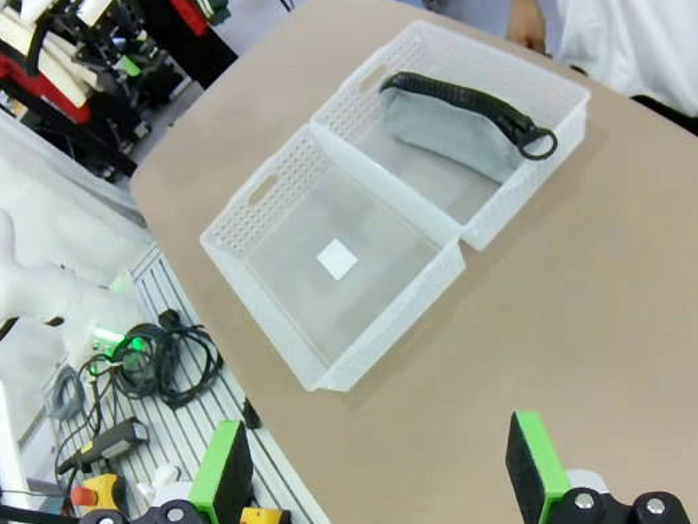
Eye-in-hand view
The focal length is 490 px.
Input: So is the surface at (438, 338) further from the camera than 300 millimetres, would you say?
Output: yep
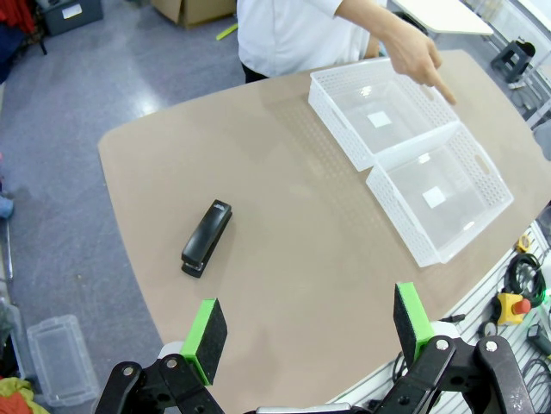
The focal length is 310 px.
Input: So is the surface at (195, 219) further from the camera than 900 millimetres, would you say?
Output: nope
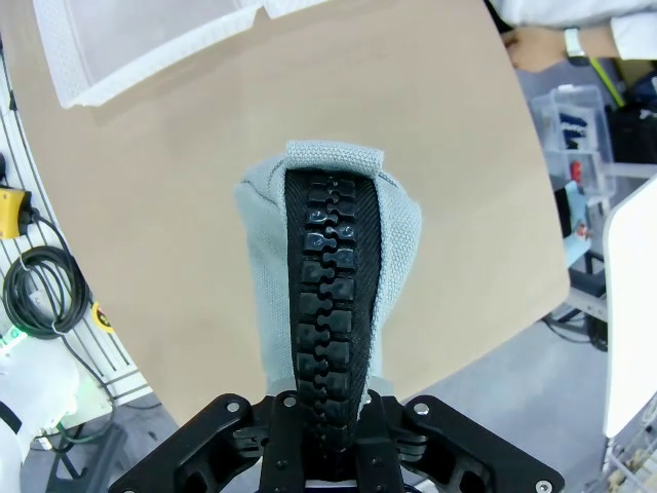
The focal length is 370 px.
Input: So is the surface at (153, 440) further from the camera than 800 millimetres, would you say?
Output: yep
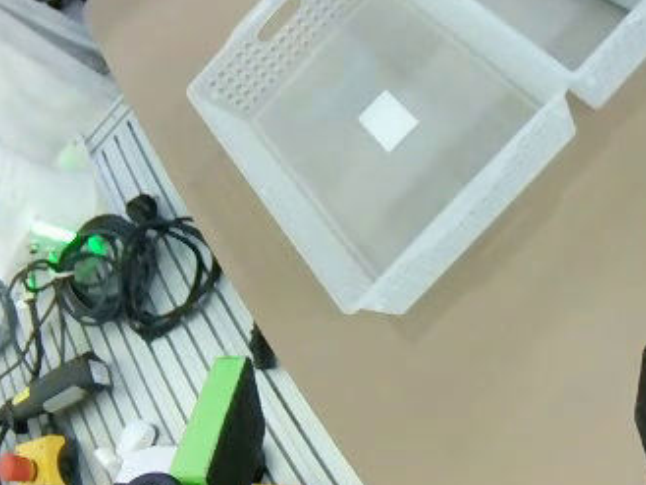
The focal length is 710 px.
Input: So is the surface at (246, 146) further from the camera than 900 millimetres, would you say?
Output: nope
